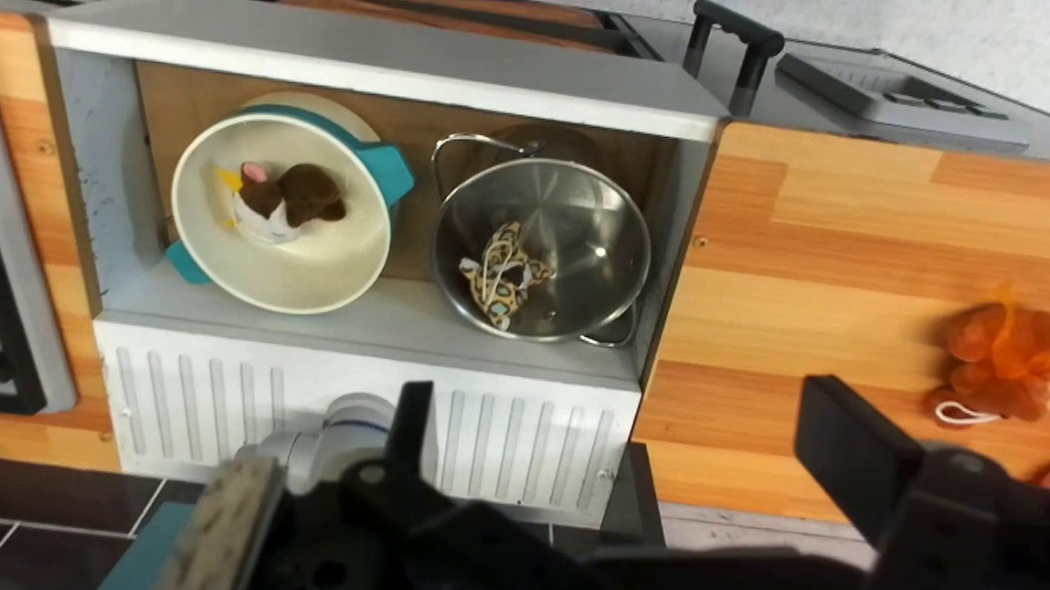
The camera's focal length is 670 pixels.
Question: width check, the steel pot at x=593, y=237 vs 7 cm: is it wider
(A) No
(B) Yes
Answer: B

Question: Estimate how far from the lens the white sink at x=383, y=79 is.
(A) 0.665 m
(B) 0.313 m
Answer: B

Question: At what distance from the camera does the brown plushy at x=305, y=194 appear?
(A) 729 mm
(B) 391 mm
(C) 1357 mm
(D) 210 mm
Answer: B

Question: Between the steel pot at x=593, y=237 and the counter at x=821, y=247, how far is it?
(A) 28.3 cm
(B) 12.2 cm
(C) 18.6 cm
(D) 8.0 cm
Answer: B

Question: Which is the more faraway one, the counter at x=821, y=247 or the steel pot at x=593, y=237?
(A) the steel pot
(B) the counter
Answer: A

